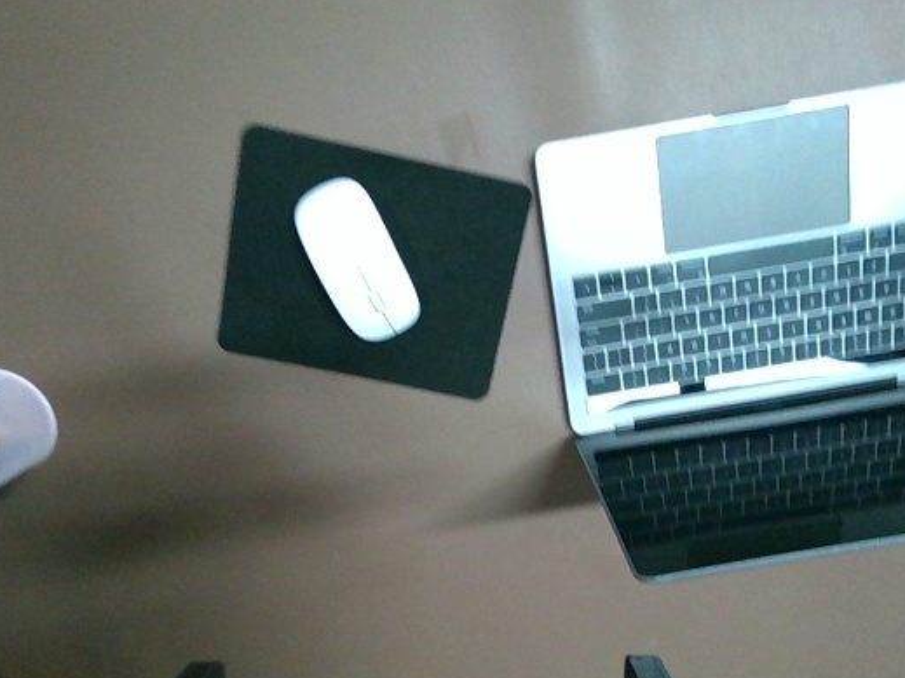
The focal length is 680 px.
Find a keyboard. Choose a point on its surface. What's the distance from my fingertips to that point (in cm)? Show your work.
Where the fingertips would meet: at (428, 674), depth ≈ 16.4 cm
Keyboard: at (855, 293), depth ≈ 49.5 cm
Ahead = object depth - fingertip depth = 49.5 - 16.4 = 33.1 cm
Right of the fingertips ≈ 29.4 cm
Down from the fingertips ≈ -15.5 cm
Total distance = √(ahead² + right² + down²) = √(33.1² + 29.4² + (-15.5)²) = 46.9 cm
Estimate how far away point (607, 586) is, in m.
0.565
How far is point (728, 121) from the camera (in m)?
0.460
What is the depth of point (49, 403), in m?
0.513
